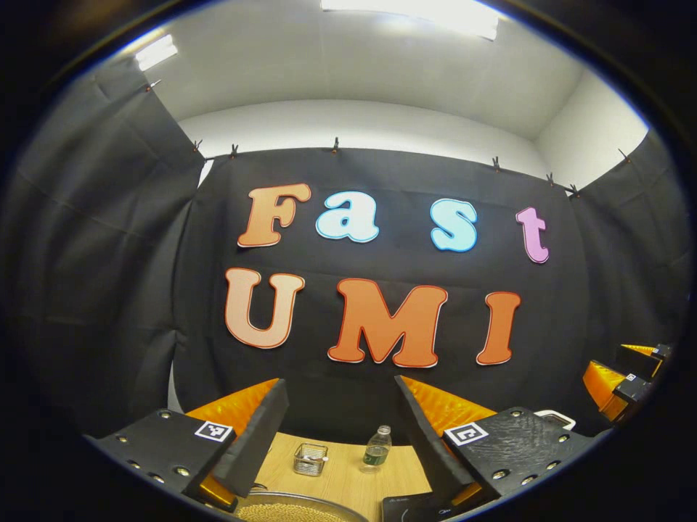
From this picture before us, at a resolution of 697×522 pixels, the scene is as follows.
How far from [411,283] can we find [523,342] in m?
0.44

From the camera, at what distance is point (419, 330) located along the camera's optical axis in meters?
0.62

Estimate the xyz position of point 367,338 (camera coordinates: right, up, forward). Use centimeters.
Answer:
(5.7, -25.8, 64.0)

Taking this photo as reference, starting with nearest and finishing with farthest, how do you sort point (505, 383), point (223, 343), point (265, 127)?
point (505, 383) → point (223, 343) → point (265, 127)

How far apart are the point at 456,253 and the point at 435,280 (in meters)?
0.13

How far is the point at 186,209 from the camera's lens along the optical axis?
2.806 ft

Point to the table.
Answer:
(342, 463)

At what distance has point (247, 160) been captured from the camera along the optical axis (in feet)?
2.93

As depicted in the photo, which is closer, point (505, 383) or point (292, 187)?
point (505, 383)

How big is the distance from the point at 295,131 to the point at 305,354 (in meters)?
1.38

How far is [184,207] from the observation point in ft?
2.76

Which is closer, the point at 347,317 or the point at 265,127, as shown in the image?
the point at 347,317

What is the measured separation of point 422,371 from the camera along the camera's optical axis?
585 mm

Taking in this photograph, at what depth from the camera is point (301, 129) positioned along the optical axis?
3.988 ft

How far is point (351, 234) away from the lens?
771mm

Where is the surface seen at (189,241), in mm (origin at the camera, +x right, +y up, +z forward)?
(-676, 101, 823)

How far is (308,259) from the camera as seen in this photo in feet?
2.48

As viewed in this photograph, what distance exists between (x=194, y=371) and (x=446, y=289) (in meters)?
0.99
